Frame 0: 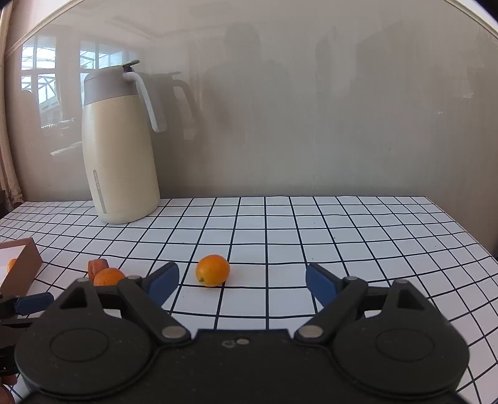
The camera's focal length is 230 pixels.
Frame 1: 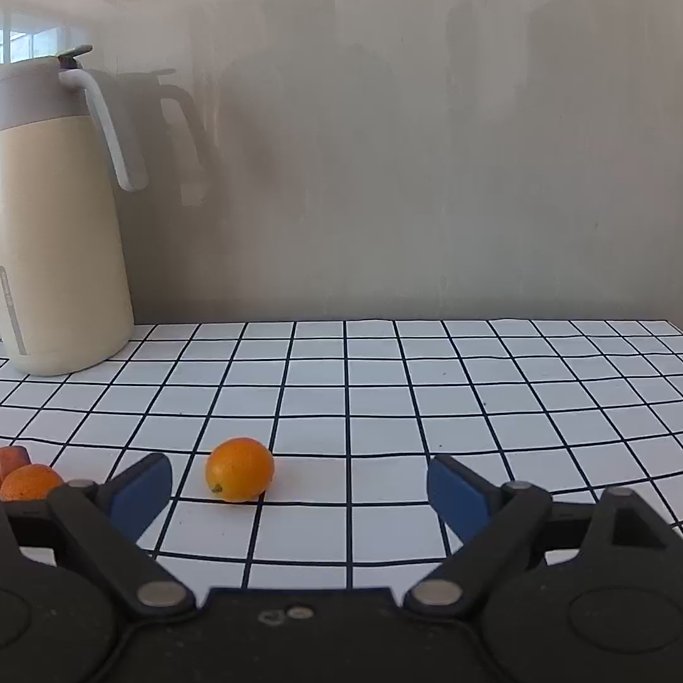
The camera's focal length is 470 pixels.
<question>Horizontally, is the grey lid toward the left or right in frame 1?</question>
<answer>left</answer>
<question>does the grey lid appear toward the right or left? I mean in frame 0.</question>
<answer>left</answer>
